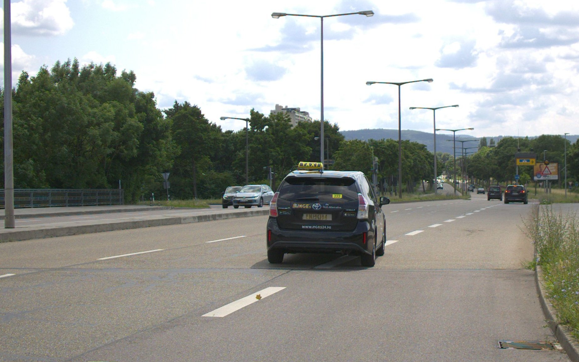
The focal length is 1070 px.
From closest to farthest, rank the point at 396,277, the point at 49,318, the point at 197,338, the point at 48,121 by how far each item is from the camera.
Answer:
the point at 197,338, the point at 49,318, the point at 396,277, the point at 48,121

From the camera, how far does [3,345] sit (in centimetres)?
931

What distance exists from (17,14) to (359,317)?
14.7m

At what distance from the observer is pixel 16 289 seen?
13.4m

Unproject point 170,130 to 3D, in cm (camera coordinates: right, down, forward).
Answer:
(-826, -346, 7376)

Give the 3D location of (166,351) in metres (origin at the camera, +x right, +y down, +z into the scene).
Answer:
(-1.05, 1.45, 9.15)

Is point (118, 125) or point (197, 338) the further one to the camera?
point (118, 125)

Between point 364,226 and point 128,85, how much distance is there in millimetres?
55647

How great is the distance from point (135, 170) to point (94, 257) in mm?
55296

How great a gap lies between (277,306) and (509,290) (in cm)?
361

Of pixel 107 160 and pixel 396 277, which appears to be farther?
pixel 107 160

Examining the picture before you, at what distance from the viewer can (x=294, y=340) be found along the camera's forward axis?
9.94 m

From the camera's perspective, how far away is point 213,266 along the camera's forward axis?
16.9 metres

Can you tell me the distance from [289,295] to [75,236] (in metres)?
11.5

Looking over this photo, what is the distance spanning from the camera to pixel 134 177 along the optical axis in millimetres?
73980

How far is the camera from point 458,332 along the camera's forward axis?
10.5 metres

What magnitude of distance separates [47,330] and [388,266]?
848 cm

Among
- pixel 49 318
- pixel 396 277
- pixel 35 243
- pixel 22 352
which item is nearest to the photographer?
pixel 22 352

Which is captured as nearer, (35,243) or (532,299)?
(532,299)

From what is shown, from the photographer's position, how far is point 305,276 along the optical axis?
52.2 feet

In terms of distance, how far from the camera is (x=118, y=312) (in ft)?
37.9

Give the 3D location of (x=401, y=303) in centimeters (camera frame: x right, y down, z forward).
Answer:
(134, 145, 1277)

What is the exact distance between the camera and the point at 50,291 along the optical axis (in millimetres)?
13090
